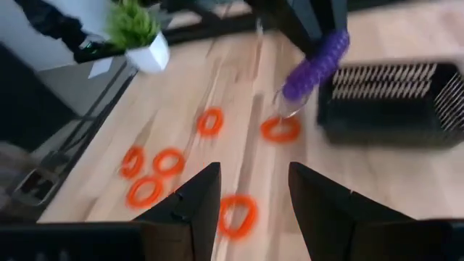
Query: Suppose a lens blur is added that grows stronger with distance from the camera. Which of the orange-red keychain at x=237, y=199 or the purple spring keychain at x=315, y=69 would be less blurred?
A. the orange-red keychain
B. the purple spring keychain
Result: B
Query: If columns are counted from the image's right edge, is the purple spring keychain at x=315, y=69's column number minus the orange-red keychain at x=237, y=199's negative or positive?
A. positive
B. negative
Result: B
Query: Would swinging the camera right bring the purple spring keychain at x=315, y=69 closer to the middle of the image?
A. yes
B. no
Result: A
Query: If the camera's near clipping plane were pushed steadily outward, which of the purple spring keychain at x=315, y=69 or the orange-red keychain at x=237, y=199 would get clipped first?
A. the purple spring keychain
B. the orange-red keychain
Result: A
